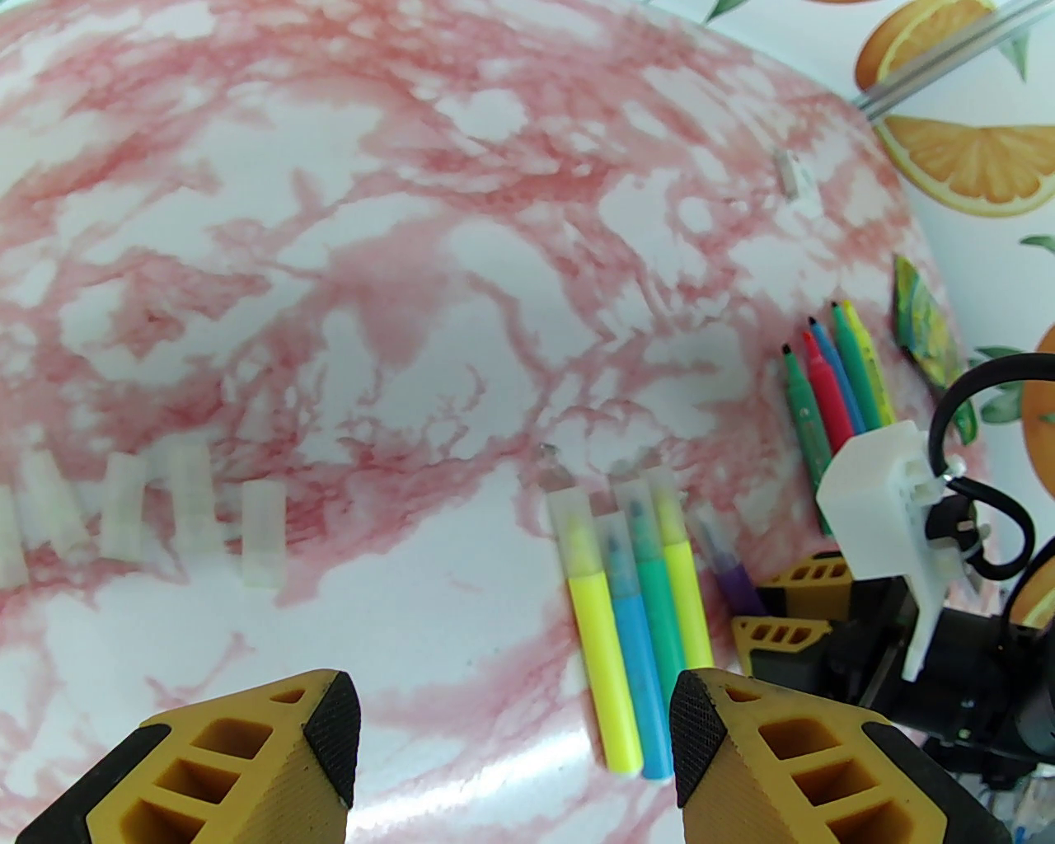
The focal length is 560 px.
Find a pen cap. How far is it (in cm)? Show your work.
Pixel: (569, 505)
Edge pixels: (565, 489), (585, 576)
Apparent size = sqrt((585 - 565)^2 + (576 - 489)^2) = 89 px
Physical size: about 3.6 cm
Depth = focal length * physical size / apparent size = 560 * 3.6 / 89 = 22.7 cm
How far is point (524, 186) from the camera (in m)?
0.255
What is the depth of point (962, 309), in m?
0.540
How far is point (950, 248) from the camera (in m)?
0.533
